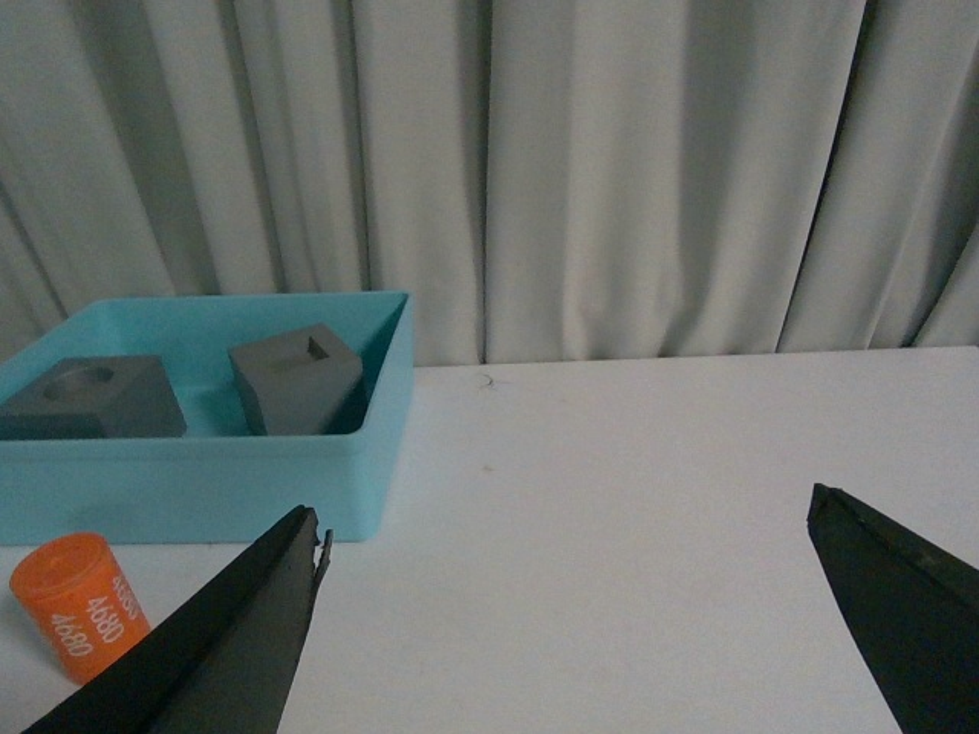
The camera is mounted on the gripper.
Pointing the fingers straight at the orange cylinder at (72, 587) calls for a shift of twenty-three centimetres left and nineteen centimetres down.
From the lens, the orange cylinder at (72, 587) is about thirty-two centimetres away.
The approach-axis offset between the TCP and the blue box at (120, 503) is twenty-four centimetres.
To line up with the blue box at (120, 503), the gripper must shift left.
